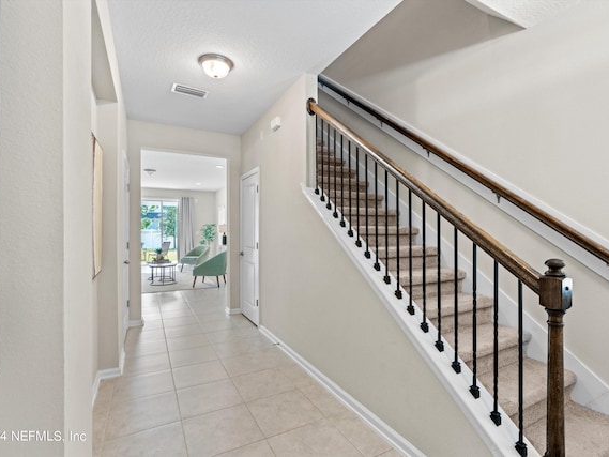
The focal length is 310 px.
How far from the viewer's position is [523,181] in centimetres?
219

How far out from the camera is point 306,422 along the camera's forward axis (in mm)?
2103

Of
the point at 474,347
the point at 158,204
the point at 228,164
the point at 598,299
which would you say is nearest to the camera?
the point at 474,347

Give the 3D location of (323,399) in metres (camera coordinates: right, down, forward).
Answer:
(0.15, 1.29, 2.37)

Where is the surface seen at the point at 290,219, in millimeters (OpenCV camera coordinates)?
(-138, -85, 3161)

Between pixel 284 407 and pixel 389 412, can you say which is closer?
pixel 389 412

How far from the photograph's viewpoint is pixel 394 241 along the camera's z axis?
9.13 ft

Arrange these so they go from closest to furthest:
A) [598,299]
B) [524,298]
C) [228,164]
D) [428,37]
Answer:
[598,299]
[524,298]
[428,37]
[228,164]

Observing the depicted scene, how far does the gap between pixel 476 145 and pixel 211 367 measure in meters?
2.99

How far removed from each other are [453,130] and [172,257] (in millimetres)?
11698

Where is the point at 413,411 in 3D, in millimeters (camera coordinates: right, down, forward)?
(615, 1031, 1761)

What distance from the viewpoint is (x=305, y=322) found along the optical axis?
2.90m

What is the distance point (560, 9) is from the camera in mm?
1973

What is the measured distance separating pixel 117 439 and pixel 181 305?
3.42 meters

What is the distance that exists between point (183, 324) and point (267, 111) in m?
2.91

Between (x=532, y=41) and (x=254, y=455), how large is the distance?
3.22 m

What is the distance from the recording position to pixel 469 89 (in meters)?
2.56

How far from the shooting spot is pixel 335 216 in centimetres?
258

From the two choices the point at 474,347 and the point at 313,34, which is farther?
the point at 313,34

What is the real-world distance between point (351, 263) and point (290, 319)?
4.00 ft

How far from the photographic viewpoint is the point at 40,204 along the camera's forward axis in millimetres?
879

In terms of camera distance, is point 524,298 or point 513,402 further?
point 524,298

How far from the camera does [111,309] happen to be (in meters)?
2.71
